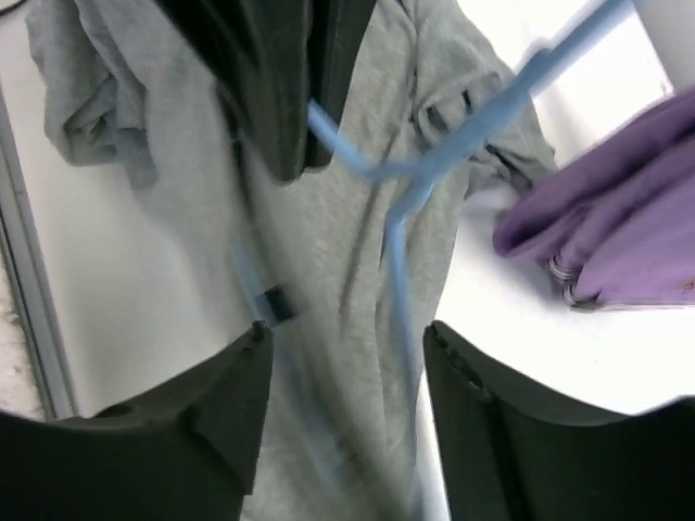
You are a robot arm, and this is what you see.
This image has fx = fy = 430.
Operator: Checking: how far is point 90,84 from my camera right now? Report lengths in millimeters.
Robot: 300mm, roughly.
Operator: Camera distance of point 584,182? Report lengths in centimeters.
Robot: I'd estimate 28.0cm.
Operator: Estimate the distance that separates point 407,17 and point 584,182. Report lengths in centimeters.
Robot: They're about 26.5cm apart.
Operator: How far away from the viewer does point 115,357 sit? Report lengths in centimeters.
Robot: It's about 30.0cm away.
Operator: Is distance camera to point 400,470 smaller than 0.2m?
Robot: No
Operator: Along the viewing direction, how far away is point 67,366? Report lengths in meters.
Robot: 0.292m.
